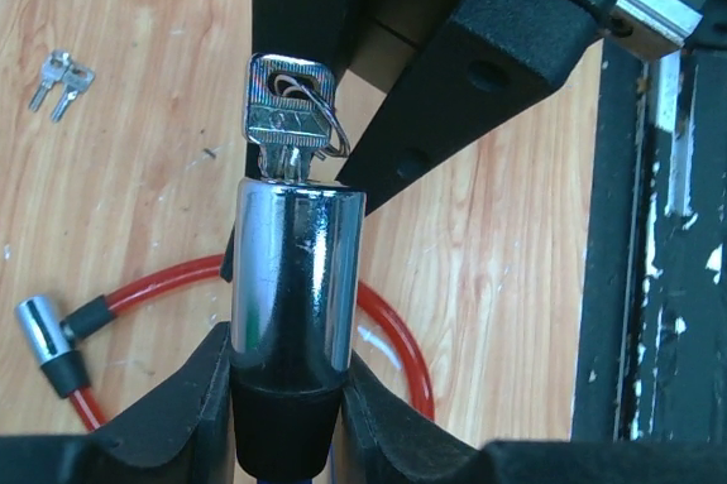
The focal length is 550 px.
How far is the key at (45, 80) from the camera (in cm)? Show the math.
True span ~ 4.3 cm
Endpoints: (29, 105), (65, 52)
Apparent span = sqrt((65 - 29)**2 + (105 - 52)**2) = 64 px
Depth = focal length * true span / apparent span = 550 * 4.3 / 64 = 37.0 cm
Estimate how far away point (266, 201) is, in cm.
10.2
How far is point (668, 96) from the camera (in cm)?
32.4
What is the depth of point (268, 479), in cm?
11.5
